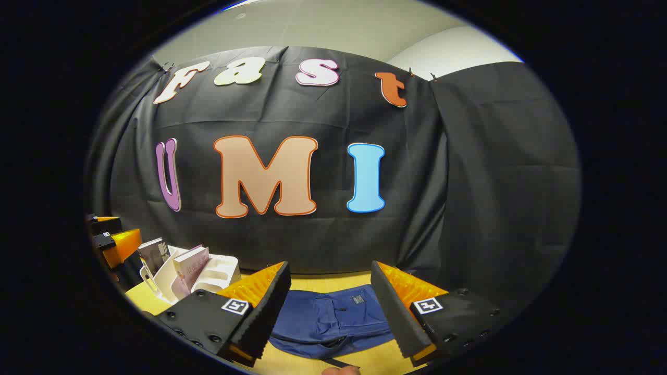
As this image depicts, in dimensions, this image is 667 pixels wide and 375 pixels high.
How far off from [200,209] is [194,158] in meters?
0.189

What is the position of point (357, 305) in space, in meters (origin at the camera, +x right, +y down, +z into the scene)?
(0.068, 0.364, 0.362)

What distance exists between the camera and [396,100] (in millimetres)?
614

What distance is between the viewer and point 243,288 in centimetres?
8.3

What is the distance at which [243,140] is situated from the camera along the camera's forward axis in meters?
0.422

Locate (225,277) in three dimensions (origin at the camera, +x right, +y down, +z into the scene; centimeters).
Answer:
(-27.4, 24.7, 30.5)

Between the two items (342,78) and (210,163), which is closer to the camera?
(210,163)

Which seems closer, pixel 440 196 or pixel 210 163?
pixel 210 163

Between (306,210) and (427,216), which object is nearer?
(306,210)

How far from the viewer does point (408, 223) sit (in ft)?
2.038

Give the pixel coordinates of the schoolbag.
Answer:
(333, 323)

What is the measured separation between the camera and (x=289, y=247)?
20.40 inches

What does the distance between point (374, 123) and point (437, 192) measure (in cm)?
41.9

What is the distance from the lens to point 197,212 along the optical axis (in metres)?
0.414

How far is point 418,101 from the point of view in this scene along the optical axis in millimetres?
644

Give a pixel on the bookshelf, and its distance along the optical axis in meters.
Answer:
(219, 273), 0.306 meters

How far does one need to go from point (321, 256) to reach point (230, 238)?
32.4cm

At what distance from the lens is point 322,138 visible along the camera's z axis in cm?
51.6

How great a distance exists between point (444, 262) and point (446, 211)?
0.267 metres
